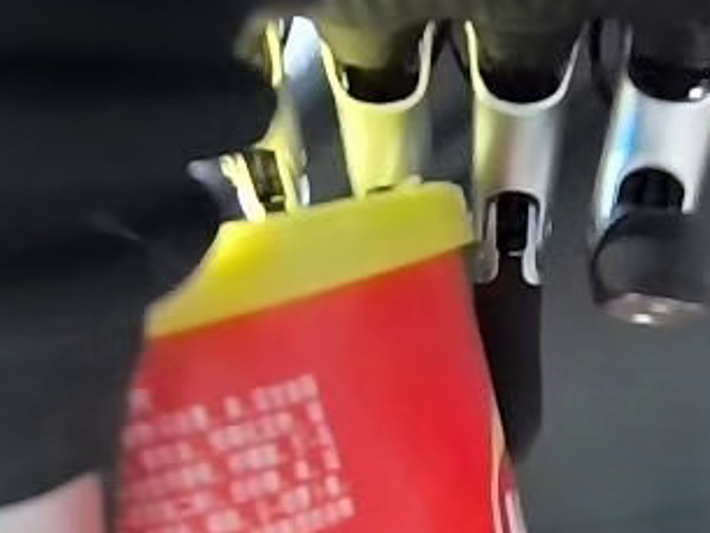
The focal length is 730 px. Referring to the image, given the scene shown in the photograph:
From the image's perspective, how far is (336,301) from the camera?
82 millimetres

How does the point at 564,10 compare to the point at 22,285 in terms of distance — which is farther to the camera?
the point at 564,10

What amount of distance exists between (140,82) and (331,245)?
3.3 cm

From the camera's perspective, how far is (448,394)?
0.290ft

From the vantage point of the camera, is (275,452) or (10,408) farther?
(275,452)

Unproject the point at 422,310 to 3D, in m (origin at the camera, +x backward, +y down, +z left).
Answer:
(-0.088, 0.005, -0.008)

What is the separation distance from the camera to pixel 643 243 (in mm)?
110

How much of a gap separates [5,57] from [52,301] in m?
0.016

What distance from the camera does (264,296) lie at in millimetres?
81

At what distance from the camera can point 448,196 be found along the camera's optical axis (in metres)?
0.094

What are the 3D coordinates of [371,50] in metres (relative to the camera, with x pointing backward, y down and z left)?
(-0.129, -0.035, -0.003)

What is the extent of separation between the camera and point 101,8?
0.168 feet

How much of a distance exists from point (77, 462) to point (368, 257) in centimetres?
3.7

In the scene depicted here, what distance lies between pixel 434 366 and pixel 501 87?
0.066 metres

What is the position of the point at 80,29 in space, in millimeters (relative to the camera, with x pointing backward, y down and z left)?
(-51, -14, 17)

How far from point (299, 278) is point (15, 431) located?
32 mm

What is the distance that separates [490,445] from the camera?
3.68 inches

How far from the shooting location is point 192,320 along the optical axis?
80mm

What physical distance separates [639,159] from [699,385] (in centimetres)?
36.1

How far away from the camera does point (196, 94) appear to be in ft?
0.190
